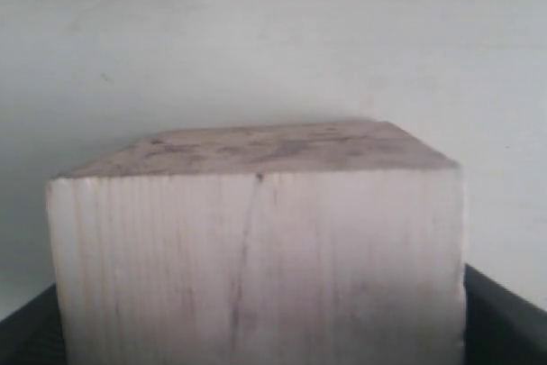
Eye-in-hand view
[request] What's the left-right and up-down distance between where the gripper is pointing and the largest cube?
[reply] 0 cm to the right, then 3 cm up
